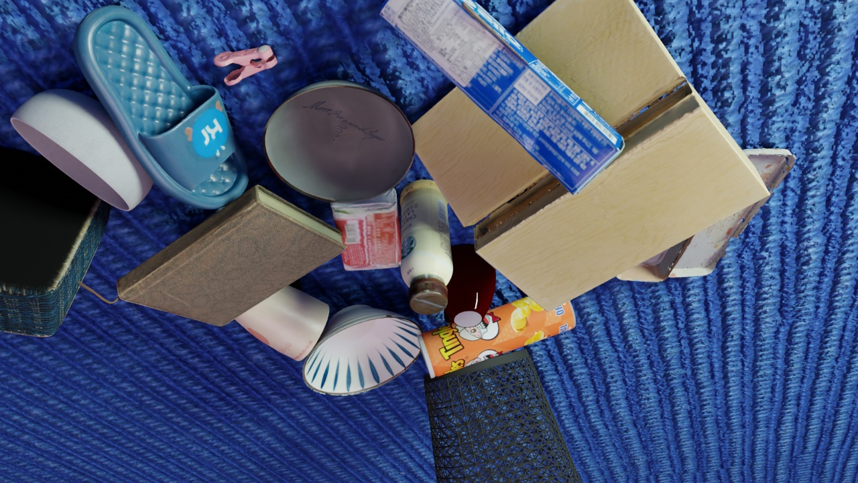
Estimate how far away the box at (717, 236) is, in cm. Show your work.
Edge pixels: (654, 282), (787, 149)
True size ≈ 23.0 cm
Size in pixels = √((787 − 654)² + (282 − 149)²) = 188 px
Focal length ≈ 620 px
Distance = focal length × true size ÷ size in pixels = 620 × 23.0 ÷ 188 = 75.9 cm
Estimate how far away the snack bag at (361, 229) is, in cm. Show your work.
Edge pixels: (393, 188), (393, 267)
True size ≈ 9.7 cm
Size in pixels = 267 − 188 = 79 px
Distance = focal length × true size ÷ size in pixels = 620 × 9.7 ÷ 79 = 76.1 cm
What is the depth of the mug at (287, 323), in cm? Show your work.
Edge pixels: (236, 317), (308, 355)
True size ≈ 10.9 cm
Size in pixels = √((308 − 236)² + (355 − 317)²) = 81 px
Distance = focal length × true size ÷ size in pixels = 620 × 10.9 ÷ 81 = 83.4 cm
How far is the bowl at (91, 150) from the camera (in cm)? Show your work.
Edge pixels: (29, 98), (147, 194)
True size ≈ 14.9 cm
Size in pixels = √((147 − 29)² + (194 − 98)²) = 152 px
Distance = focal length × true size ÷ size in pixels = 620 × 14.9 ÷ 152 = 60.8 cm
